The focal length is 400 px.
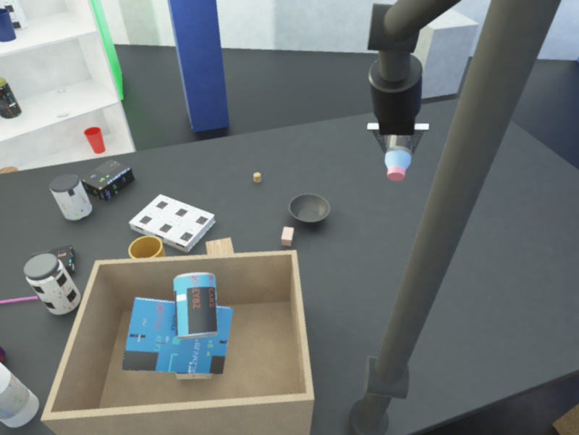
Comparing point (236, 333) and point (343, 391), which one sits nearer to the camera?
point (343, 391)

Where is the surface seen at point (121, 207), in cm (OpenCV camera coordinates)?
(-48.4, -2.8, 115.6)

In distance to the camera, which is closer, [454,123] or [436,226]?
[454,123]

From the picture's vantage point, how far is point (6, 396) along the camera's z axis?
0.68 metres

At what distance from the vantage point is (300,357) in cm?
70.3

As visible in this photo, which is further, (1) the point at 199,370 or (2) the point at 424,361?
(2) the point at 424,361

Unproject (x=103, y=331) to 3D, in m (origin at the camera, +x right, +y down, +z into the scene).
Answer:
(-0.368, 0.225, 0.792)

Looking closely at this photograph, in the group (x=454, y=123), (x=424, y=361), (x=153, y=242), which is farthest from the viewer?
(x=153, y=242)

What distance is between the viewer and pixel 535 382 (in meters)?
0.80

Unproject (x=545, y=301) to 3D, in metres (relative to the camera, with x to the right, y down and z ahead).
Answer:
(0.601, 0.196, 0.944)

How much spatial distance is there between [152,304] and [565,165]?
53.08 inches

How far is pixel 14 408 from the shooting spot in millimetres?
700

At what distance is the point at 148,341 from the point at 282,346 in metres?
0.28

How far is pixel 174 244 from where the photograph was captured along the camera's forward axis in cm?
104.1

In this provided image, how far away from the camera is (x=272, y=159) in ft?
4.38

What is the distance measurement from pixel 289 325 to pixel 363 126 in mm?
876

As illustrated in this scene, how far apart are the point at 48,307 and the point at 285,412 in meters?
0.59

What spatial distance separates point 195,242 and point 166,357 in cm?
38.5

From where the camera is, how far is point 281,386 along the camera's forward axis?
0.79m

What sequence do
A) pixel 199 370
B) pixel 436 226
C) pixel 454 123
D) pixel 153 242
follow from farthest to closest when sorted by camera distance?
pixel 153 242 > pixel 199 370 > pixel 436 226 > pixel 454 123

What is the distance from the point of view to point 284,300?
0.93m

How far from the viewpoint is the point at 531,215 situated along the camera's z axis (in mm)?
1153

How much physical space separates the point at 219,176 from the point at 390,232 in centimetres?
55.0
